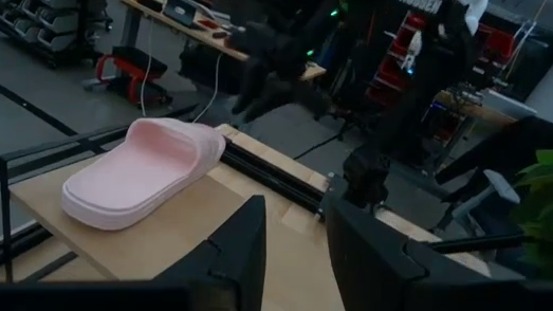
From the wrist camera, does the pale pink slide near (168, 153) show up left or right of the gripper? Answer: left
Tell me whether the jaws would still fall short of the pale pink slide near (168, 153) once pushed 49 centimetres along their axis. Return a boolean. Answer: false
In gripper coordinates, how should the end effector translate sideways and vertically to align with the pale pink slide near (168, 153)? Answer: 13.8 centimetres to the left; 9.4 centimetres down
